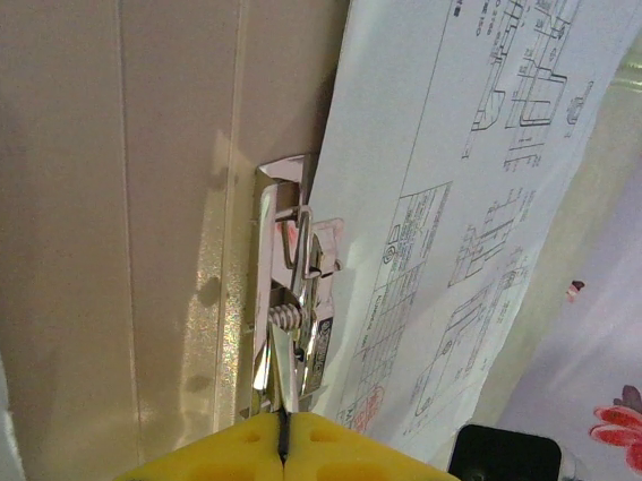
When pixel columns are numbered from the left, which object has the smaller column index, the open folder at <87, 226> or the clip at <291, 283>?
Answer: The open folder.
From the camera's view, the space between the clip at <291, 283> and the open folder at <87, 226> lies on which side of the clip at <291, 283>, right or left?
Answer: Left.
